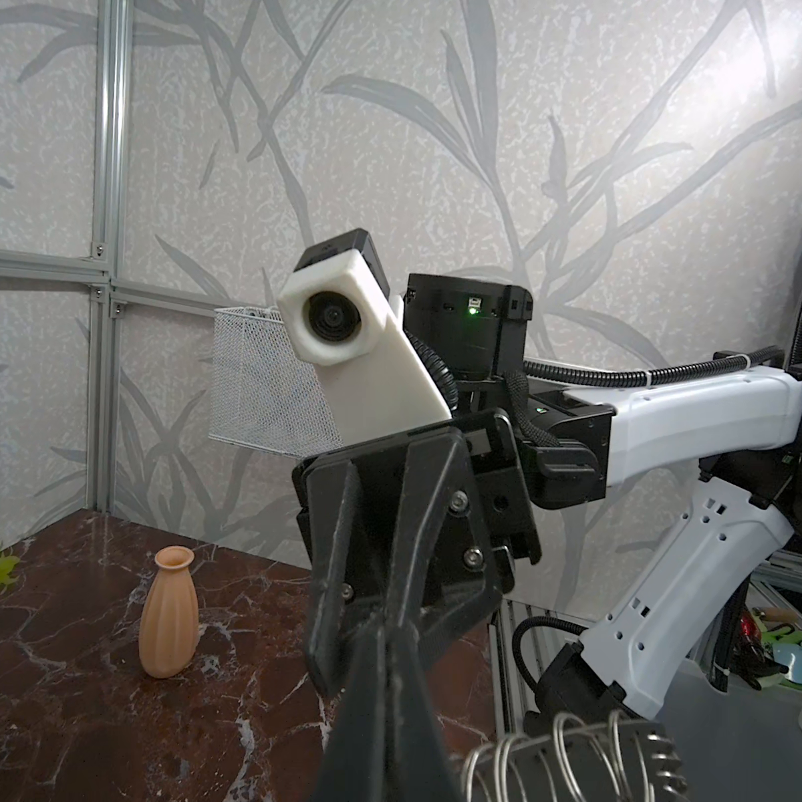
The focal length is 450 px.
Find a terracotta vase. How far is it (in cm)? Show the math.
Location: (171, 611)
Opposite edges: (168, 547), (168, 676)
Span in pixels = 676 - 547 = 129 px
Actual span ~ 13.2 cm
Distance = focal length * actual span / span in pixels = 450 * 13.2 / 129 = 46.0 cm
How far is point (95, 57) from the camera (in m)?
0.675
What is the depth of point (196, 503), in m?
0.812
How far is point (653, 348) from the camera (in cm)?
64.2
